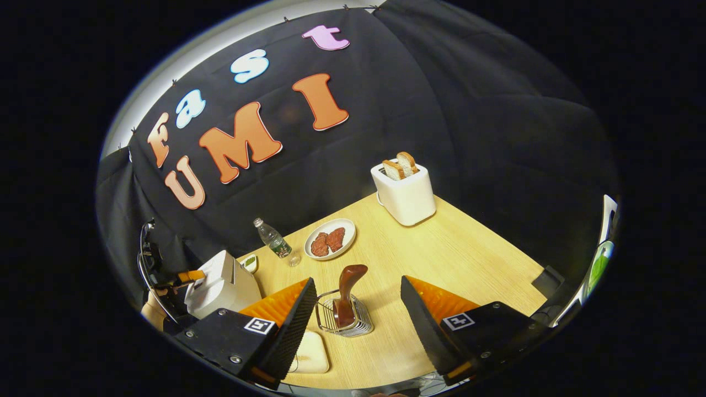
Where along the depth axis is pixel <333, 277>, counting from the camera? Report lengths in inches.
17.1 inches
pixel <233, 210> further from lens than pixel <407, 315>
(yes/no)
yes
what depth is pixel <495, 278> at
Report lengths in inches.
8.8 inches
